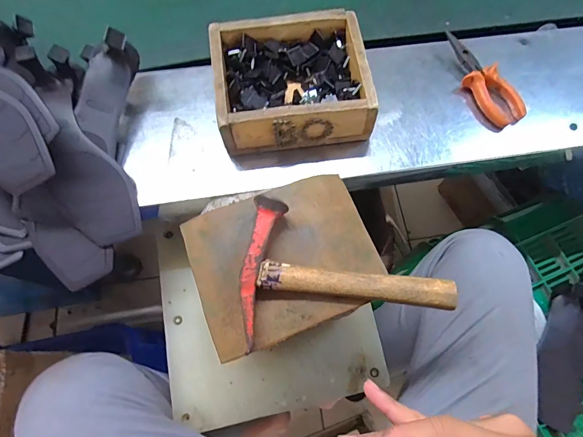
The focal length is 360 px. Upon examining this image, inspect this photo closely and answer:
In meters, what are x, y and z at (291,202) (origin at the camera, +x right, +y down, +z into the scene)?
(0.001, -0.016, 0.387)

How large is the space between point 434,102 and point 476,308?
0.276m

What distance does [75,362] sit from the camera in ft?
1.376

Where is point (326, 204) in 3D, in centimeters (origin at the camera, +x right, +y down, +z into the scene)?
(3.9, -1.4, 38.5)

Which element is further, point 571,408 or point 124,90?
point 571,408

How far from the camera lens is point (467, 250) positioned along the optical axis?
0.461 meters

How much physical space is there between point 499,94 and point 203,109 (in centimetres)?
39.0

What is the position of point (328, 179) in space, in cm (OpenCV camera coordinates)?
(4.3, -4.3, 40.0)

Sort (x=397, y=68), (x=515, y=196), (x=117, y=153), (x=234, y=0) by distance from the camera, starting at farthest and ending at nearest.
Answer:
1. (x=515, y=196)
2. (x=234, y=0)
3. (x=397, y=68)
4. (x=117, y=153)

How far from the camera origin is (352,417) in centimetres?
101.3

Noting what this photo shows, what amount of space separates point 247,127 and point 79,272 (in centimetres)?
24.7

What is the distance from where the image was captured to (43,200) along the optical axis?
409 millimetres

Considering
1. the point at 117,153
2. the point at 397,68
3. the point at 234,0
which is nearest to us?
the point at 117,153

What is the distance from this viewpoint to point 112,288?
3.705ft

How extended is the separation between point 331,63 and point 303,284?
0.959 ft

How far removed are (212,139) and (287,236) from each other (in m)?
0.177

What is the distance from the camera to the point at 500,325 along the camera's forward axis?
42.1 centimetres

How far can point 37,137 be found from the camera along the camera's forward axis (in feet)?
1.225

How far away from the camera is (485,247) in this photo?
453 millimetres

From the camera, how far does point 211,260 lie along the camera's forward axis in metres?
0.366

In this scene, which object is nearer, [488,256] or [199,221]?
[199,221]

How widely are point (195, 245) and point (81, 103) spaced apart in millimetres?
218

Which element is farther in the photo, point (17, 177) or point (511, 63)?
point (511, 63)
